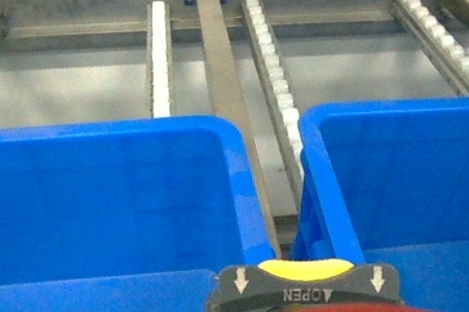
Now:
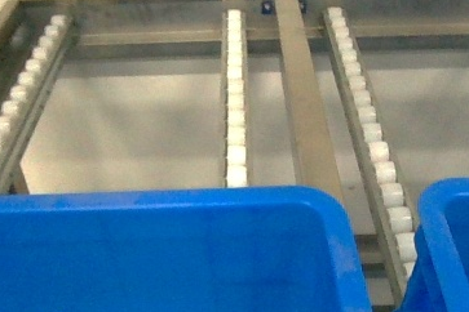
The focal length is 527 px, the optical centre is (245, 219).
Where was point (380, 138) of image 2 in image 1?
[292, 106]
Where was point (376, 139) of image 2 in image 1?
[288, 107]
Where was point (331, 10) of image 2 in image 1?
[249, 1]
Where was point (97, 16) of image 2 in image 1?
[25, 9]
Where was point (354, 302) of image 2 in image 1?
[243, 192]
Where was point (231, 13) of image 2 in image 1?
[156, 4]
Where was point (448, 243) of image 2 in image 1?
[323, 150]
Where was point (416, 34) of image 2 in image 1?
[327, 21]
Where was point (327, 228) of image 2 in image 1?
[224, 145]
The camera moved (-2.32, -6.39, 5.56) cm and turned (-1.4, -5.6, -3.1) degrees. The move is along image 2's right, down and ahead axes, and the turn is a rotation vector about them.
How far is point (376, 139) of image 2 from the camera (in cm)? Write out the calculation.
Same point in image 1: (288, 107)
Lens distortion: small
With the camera's turn undone = (288, 107) rotated by (1.4, 5.6, 3.1) degrees = (347, 96)
Parallax in y = 96 - 139 = -43 px
Pixels from centre = 96 - 219 = -123 px
Depth = (focal length * move down - pixels from centre * move ahead) / parallax = (527 * (-6.39) - (-123) * 5.56) / (-43) = (-3367.53 - (-683.88)) / (-43) = -2683.65 / (-43) = 62.4 cm
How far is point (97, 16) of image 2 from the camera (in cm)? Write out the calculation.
Same point in image 1: (25, 9)
Lens distortion: small
With the camera's turn undone = (25, 9) rotated by (1.4, 5.6, 3.1) degrees = (93, -9)
Parallax in y = -9 - 16 = -25 px
Pixels from centre = -9 - 219 = -228 px
Depth = (focal length * move down - pixels from centre * move ahead) / parallax = (527 * (-6.39) - (-228) * 5.56) / (-25) = (-3367.53 - (-1267.68)) / (-25) = -2099.85 / (-25) = 84.0 cm
